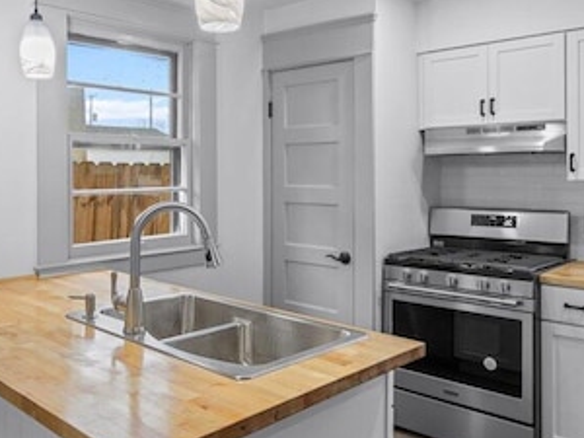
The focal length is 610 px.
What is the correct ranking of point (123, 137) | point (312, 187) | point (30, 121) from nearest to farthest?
point (30, 121) → point (123, 137) → point (312, 187)

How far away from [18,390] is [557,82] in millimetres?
2928

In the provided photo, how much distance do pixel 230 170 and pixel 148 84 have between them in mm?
725

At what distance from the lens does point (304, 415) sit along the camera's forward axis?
1574 mm

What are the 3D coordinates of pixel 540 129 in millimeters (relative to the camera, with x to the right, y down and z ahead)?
(1305, -485, 3287)

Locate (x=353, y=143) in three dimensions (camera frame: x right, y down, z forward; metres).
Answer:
(0.35, -0.45, 3.50)

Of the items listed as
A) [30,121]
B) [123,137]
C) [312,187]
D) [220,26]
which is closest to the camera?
[220,26]

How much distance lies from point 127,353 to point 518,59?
2656 mm

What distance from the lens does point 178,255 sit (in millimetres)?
3390

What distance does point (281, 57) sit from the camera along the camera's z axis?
12.4 ft

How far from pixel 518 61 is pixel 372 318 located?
5.31 ft

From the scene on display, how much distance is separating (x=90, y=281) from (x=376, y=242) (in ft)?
5.14

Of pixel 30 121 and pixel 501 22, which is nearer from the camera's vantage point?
pixel 30 121

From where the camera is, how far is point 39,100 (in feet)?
8.83

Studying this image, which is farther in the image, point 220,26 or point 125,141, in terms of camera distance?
point 125,141

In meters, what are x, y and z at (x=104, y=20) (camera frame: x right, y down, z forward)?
(-0.95, -1.00, 2.93)

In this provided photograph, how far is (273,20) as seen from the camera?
3796 mm

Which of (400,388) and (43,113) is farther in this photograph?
(400,388)

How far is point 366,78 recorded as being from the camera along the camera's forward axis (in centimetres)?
340

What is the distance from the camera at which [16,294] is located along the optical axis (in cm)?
236

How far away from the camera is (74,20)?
284 cm

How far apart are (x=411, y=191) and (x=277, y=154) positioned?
2.83ft

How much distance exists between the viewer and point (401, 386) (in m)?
3.43
